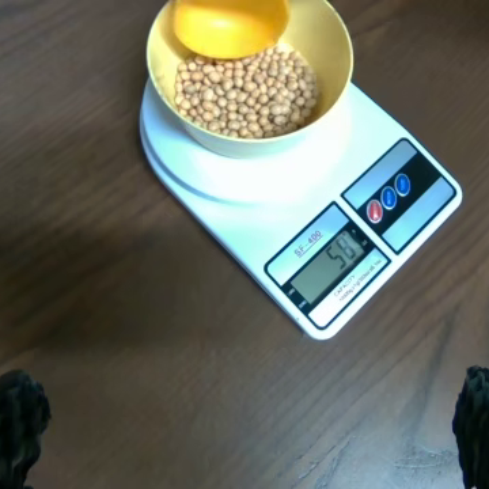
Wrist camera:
The tool-frame vertical offset from the gripper line to the bowl at pixel x=315, y=35 comes out to 2.7 inches up.
Seen from the camera, the display lies at a depth of 11.3 inches.
The separation between the fingertips and the glossy yellow scoop measures 9.2 inches.
Moving straight along its axis, the tool tip reaches the level of the bowl at pixel x=315, y=35 after 9.3 inches.
The horizontal offset in the image from the tool tip to the display is 2.2 inches to the right.
